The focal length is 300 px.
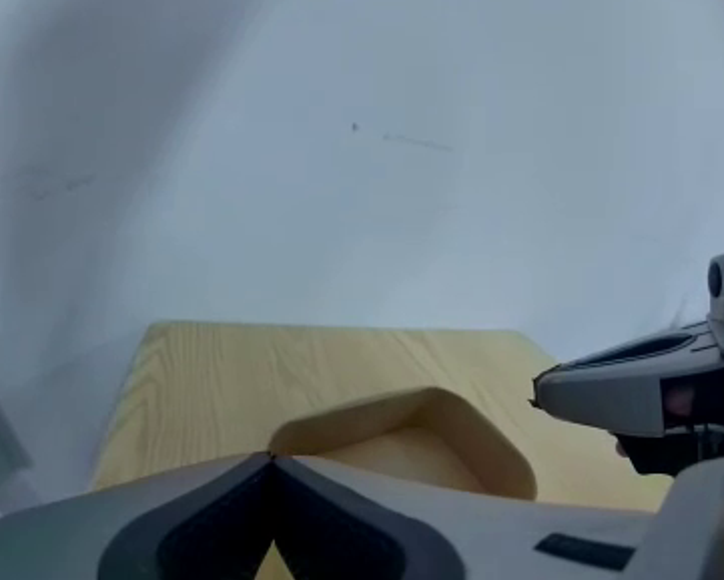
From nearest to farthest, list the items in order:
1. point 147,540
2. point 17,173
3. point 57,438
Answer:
point 147,540 → point 17,173 → point 57,438

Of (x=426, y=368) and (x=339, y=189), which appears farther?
(x=426, y=368)

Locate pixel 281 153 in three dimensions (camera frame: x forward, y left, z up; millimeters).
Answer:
(284, 76, 140)

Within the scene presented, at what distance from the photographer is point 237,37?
0.726 ft

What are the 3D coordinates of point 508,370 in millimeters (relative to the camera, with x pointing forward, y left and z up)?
(416, -206, -108)

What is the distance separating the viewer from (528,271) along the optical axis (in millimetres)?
489

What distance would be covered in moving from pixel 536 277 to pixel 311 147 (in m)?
0.418

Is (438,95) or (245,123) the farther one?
(438,95)

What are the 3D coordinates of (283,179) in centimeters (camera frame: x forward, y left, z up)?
(29.6, 7.7, 11.5)

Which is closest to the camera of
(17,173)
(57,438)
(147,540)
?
(147,540)

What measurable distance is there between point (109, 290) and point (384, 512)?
0.355 m

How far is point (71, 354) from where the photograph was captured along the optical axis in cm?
26.9

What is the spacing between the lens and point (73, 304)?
249mm

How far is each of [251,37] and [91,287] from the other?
1.053 ft

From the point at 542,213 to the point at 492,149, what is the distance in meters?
0.145

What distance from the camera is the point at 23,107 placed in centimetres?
15.1

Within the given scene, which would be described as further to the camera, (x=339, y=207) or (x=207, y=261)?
(x=339, y=207)

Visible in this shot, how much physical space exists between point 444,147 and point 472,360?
0.891 feet

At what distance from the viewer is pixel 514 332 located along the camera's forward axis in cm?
53.6

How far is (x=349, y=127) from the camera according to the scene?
0.983ft

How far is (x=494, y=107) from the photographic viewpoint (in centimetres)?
35.1

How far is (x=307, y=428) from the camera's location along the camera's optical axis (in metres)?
0.197

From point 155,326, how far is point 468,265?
1.368ft
